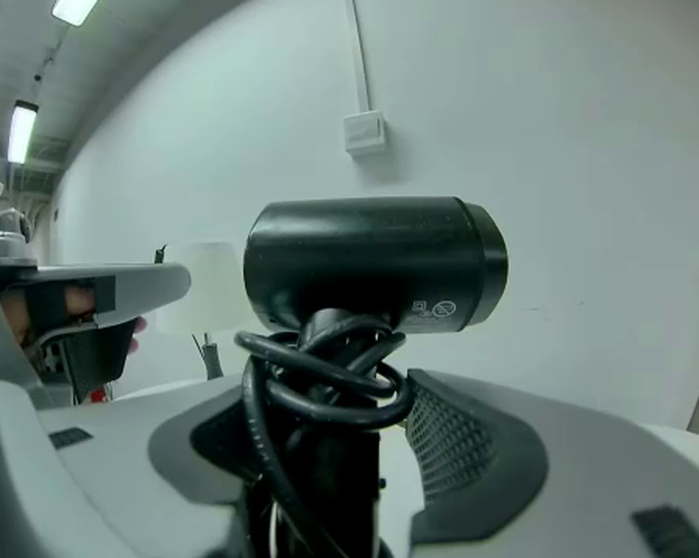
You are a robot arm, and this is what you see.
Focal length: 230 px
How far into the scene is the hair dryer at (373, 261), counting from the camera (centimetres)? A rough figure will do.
Around 10 centimetres.
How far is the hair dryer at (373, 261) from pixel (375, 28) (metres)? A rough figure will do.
Around 0.70 metres.
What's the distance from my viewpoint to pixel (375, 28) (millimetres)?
Around 403 millimetres.
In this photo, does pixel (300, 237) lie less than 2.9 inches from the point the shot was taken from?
Nope.
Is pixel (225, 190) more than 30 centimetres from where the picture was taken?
Yep.
